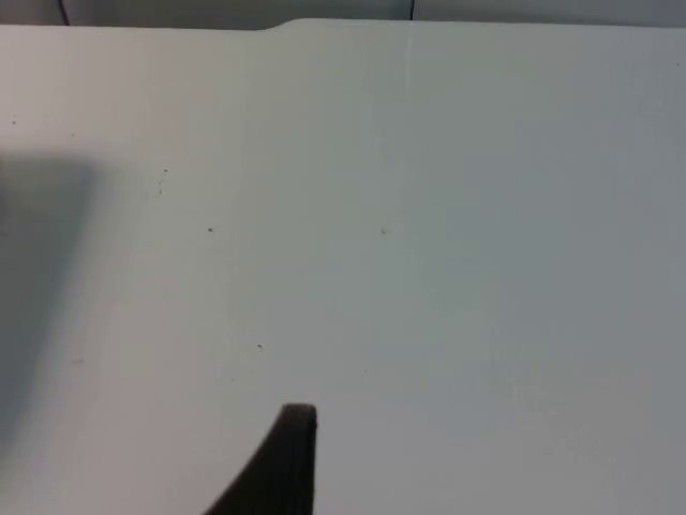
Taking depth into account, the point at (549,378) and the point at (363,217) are 195 mm apart.
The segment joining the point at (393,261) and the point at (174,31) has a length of 395 mm.
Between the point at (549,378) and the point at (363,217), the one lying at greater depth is the point at (363,217).
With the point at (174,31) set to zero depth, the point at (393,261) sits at -205 mm.
